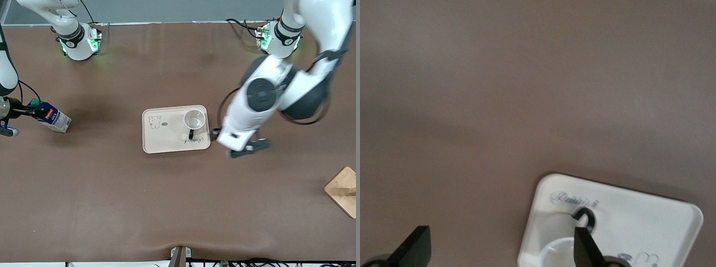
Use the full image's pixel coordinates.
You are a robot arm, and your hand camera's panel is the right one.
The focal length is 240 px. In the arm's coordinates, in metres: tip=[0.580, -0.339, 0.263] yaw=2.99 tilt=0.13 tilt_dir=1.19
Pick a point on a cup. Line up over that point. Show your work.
Cup: pixel (559, 265)
Where the gripper would land: (515, 150)
Gap right in the picture ≈ 0.072 m
Gap up in the picture ≈ -0.188 m
Picture right, in the arm's axes = (cos(yaw), sin(yaw)) = (cos(2.99), sin(2.99)) = (-0.989, 0.151)
Picture up, in the arm's axes = (-sin(yaw), cos(yaw)) = (-0.151, -0.989)
Move = gap right × picture right + gap up × picture up = 0.072 × (-0.989, 0.151) + (-0.188) × (-0.151, -0.989) = (-0.043, 0.197) m
Goal = tip + move = (0.580, -0.339) + (-0.043, 0.197) = (0.537, -0.142) m
Distance to move = √((-0.043)² + 0.197²) = 0.202 m
Already lined up (within 0.02 m)? 0.202 ≥ 0.02, so no
